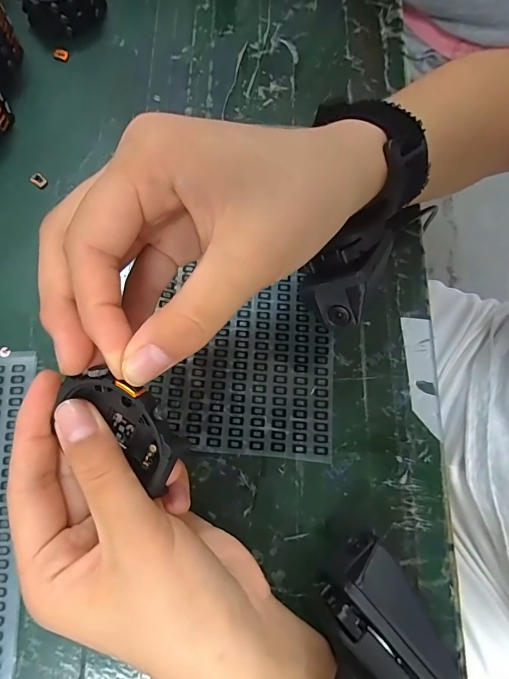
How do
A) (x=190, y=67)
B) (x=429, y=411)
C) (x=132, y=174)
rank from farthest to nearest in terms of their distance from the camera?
(x=190, y=67)
(x=429, y=411)
(x=132, y=174)

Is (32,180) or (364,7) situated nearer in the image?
(32,180)

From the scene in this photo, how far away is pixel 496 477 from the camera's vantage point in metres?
0.366

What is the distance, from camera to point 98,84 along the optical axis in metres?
0.304

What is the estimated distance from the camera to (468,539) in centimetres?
41.8

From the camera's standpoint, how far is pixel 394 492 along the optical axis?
0.770 feet

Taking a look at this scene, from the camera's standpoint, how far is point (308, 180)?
0.485ft

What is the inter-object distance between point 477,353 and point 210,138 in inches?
16.10

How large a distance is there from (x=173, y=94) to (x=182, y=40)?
0.051m

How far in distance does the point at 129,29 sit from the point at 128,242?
0.926 ft

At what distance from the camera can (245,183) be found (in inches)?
5.39

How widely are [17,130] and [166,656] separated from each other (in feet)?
1.083

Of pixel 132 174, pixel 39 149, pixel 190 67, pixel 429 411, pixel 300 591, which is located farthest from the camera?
pixel 190 67

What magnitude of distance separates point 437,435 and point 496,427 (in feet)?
0.631

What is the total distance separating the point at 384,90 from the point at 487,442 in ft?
0.999

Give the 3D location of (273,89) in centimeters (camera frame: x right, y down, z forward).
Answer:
(1.3, -18.2, 31.0)

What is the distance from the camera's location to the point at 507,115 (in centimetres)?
25.0

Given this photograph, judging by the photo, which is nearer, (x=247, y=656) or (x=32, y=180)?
(x=247, y=656)

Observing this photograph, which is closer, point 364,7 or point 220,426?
point 220,426

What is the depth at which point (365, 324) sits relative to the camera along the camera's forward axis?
0.263m

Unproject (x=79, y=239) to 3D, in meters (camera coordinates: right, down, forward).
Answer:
(-0.056, -0.032, 0.129)

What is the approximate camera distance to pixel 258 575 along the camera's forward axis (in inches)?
6.80

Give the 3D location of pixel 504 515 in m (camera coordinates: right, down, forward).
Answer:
(0.208, 0.149, 0.363)
